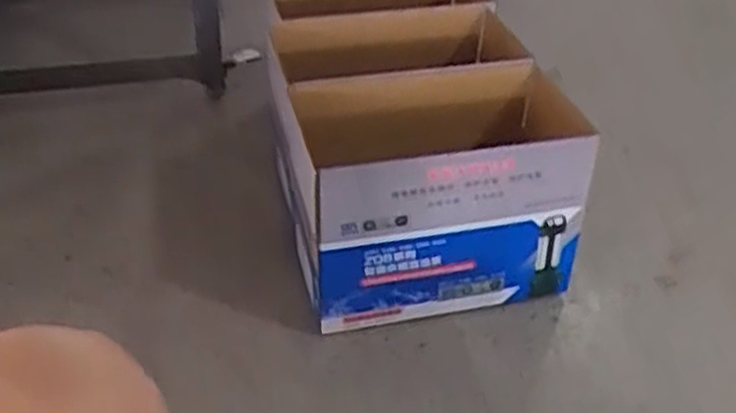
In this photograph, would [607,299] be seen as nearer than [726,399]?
No

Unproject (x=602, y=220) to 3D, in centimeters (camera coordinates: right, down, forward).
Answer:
(40.8, 2.4, 138.0)

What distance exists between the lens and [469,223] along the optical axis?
3.563ft

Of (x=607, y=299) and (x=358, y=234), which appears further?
(x=607, y=299)

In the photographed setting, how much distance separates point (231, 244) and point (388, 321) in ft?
1.037

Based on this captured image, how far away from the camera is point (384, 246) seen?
1061mm

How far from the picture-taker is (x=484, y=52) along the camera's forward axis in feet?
4.551

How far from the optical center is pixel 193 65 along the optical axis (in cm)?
142.4

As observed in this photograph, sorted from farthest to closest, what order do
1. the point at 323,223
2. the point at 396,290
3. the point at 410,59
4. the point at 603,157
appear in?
the point at 603,157
the point at 410,59
the point at 396,290
the point at 323,223

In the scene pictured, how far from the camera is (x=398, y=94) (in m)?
1.112

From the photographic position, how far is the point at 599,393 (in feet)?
3.686

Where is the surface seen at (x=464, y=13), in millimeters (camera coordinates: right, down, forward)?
(158, -317, 1304)

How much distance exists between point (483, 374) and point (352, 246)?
264 mm

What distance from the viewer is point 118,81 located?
5.092ft

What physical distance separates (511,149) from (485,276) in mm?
210

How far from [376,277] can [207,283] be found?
1.127ft

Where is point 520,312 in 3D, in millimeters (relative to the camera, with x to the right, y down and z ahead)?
(225, 156, 1171)

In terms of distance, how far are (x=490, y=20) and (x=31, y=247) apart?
84.1cm

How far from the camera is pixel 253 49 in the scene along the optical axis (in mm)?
1651

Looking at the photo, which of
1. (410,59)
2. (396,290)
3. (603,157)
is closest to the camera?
(396,290)

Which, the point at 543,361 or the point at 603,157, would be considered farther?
the point at 603,157

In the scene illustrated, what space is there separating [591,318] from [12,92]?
1107 mm

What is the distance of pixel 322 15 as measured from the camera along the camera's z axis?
1295mm
